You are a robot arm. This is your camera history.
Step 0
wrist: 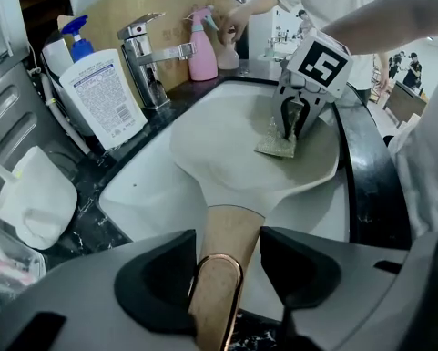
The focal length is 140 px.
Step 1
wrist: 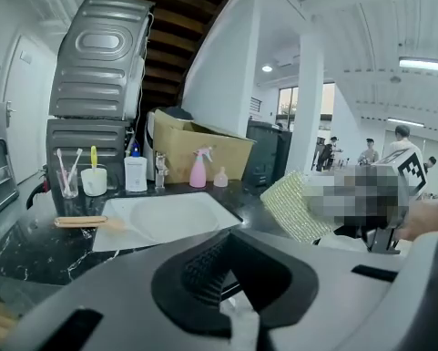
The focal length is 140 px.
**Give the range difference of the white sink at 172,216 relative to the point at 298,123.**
-98.8 centimeters

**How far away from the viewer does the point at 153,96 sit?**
218.2 centimeters

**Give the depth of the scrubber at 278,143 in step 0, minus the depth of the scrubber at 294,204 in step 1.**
7.8 centimeters

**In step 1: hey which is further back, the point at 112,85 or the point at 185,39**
the point at 185,39

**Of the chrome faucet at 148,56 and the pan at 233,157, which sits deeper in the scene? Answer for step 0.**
the pan

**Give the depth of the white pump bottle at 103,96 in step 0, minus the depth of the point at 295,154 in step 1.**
-138.1 centimeters

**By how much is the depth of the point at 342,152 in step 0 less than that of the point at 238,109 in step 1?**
89.6 centimeters

